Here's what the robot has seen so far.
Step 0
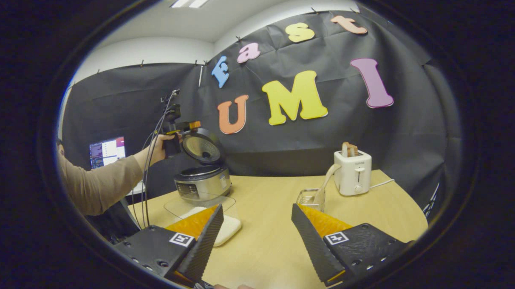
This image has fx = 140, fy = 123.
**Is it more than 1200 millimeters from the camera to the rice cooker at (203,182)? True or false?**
False.

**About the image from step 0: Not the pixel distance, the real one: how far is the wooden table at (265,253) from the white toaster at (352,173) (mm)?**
407 millimeters.

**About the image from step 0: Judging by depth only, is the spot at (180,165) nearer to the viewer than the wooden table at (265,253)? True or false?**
False.

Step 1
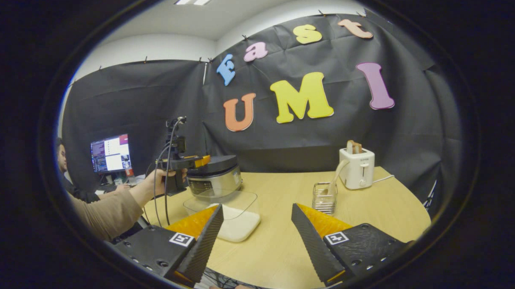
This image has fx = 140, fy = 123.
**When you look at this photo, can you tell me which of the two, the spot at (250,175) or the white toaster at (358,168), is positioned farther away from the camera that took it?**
The spot at (250,175).

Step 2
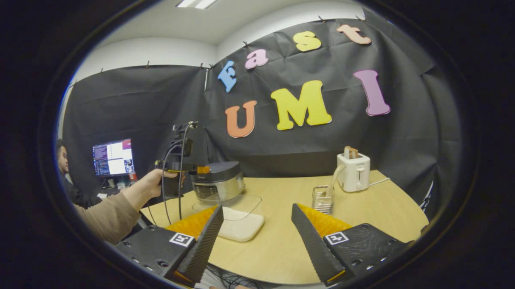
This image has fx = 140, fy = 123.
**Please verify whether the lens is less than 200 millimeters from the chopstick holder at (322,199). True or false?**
False.

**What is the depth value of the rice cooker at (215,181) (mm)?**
563 millimeters.

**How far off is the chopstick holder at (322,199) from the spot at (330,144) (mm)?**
458 millimeters.

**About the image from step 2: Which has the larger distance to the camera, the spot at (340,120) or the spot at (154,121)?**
The spot at (154,121).

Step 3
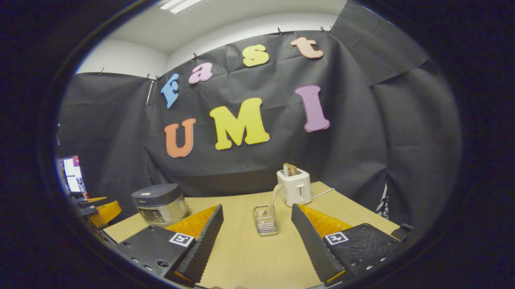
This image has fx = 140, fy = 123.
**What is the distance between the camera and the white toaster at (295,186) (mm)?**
550 millimeters.

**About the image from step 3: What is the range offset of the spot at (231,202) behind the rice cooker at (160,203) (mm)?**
328 millimeters.

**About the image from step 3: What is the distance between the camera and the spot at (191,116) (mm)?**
926 millimeters.

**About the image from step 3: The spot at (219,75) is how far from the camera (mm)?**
897 millimeters.

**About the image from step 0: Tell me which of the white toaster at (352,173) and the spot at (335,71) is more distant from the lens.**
The spot at (335,71).

